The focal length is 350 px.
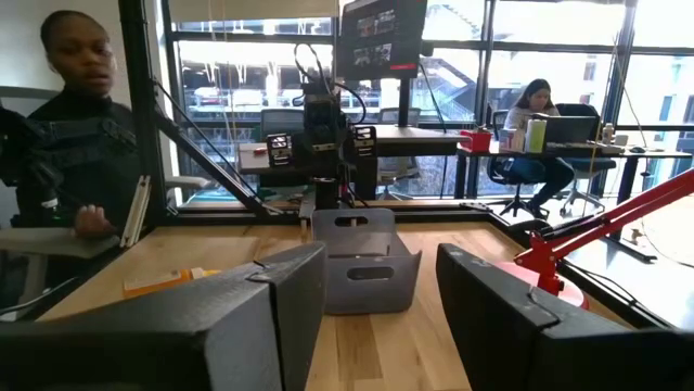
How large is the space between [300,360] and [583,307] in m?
0.467

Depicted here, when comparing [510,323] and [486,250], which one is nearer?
[510,323]

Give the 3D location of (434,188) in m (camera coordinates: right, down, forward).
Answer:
(0.771, -0.073, 3.367)

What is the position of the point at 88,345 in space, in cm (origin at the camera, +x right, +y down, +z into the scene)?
(-2.7, 1.5, 3.6)

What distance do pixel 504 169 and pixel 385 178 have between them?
1.057m

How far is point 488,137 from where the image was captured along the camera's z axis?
2.300m

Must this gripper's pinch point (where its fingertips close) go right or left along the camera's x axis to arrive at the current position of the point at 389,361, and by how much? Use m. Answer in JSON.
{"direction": "right", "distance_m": 0.027}

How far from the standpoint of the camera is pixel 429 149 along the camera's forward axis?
1.187m

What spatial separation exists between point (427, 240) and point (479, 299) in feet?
2.053

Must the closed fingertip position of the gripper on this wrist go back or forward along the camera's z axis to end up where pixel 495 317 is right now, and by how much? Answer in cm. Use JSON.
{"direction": "back", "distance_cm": 3.7}

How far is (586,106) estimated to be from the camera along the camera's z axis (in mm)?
2808

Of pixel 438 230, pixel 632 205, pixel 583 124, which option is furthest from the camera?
pixel 583 124

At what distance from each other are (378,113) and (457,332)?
3.071 meters

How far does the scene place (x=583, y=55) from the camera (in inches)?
129.20

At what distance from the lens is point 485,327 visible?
7.6cm

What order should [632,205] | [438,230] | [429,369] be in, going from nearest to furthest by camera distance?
1. [429,369]
2. [632,205]
3. [438,230]

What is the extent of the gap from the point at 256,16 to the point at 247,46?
268 millimetres

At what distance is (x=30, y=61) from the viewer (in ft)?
8.788

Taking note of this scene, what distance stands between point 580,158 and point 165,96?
261.0cm

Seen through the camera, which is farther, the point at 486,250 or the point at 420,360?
the point at 486,250

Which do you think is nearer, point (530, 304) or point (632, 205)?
point (530, 304)

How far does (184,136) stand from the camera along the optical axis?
0.714 meters

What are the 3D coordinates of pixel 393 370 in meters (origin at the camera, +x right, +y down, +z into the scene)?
(0.040, 0.175, 0.351)

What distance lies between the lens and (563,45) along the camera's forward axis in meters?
3.253

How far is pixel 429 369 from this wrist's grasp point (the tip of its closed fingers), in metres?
0.296

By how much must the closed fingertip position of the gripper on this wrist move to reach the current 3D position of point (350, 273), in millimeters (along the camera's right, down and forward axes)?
(-14, 74, 314)

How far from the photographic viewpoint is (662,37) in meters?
3.233
